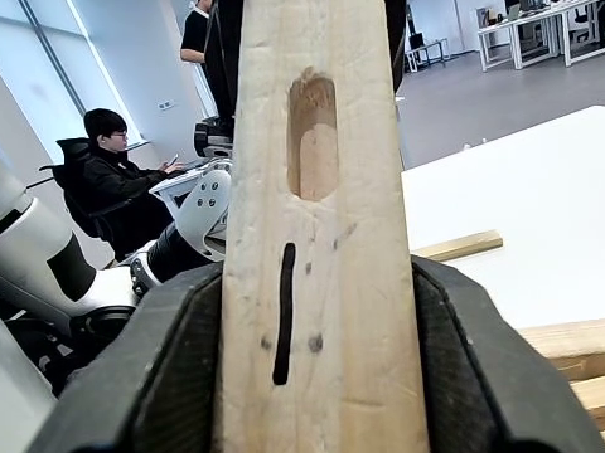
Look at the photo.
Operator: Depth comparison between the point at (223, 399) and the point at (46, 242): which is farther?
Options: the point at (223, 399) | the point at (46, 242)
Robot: the point at (46, 242)
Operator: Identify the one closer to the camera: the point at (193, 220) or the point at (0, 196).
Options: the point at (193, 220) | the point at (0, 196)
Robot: the point at (193, 220)
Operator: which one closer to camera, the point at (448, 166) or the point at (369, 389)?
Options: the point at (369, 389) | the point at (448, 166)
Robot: the point at (369, 389)
